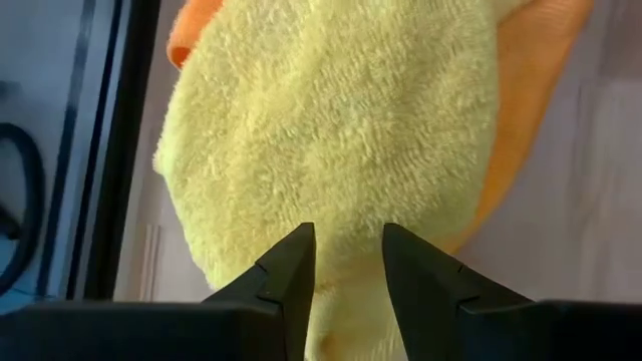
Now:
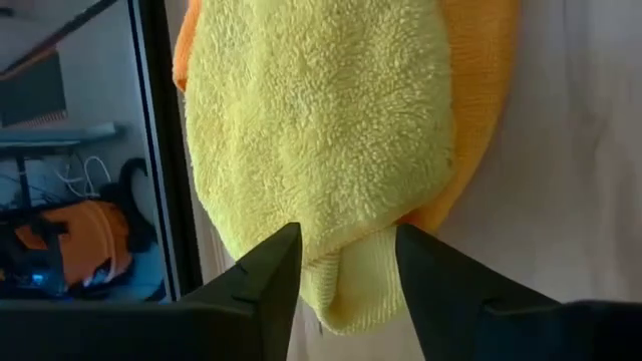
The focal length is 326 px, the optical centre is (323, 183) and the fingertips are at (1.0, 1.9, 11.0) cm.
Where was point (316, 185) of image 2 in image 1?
[349, 202]
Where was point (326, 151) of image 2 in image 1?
[370, 169]
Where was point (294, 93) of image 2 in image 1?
[346, 100]
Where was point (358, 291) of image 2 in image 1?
[355, 329]
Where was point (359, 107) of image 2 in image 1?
[415, 135]
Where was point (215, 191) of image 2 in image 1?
[197, 182]
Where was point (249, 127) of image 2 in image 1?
[272, 121]
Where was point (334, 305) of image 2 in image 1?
[325, 344]
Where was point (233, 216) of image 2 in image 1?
[219, 215]
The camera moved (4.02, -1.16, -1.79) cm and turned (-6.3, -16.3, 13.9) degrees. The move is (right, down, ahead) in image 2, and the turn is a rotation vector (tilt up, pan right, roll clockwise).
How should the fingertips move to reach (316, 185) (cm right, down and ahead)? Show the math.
Same point in image 1: (349, 202)
Lens distortion: small
Corrected for the turn = (349, 202) rotated by (6.3, 16.3, -13.9) degrees = (446, 147)
Parallax in x = 446 − 316 = 130 px
Pixels from centre = 446 − 323 = 123 px
Depth = (focal length × move right − pixels from centre × move ahead) / parallax = (326 × 4.02 − 123 × (-1.79)) / 130 = (1310.52 − (-220.17)) / 130 = 1530.69 / 130 = 11.8 cm
Right of the camera = (x − centre x) × depth / focal length = (316 − 323) × 11.8 / 326 = -0.3 cm
Down from the camera = (y − centre y) × depth / focal length = (185 − 183) × 11.8 / 326 = 0.1 cm
Offset = (right, down, depth) − fingertips = (-0.3, 0.1, 11.8) − (1.0, 1.9, 11.0) = (-1.3, -1.8, 0.8) cm
Between the fingers? maybe
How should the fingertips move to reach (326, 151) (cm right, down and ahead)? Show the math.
Same point in image 1: (370, 169)
Lens distortion: small
Corrected for the turn = (370, 169) rotated by (6.3, 16.3, -13.9) degrees = (462, 106)
Parallax in x = 462 − 326 = 136 px
Pixels from centre = 462 − 323 = 139 px
Depth = (focal length × move right − pixels from centre × move ahead) / parallax = (326 × 4.02 − 139 × (-1.79)) / 136 = (1310.52 − (-248.81)) / 136 = 1559.33 / 136 = 11.5 cm
Right of the camera = (x − centre x) × depth / focal length = (326 − 323) × 11.5 / 326 = 0.1 cm
Down from the camera = (y − centre y) × depth / focal length = (151 − 183) × 11.5 / 326 = -1.1 cm
Offset = (right, down, depth) − fingertips = (0.1, -1.1, 11.5) − (1.0, 1.9, 11.0) = (-0.9, -3.0, 0.5) cm
Between the fingers? no
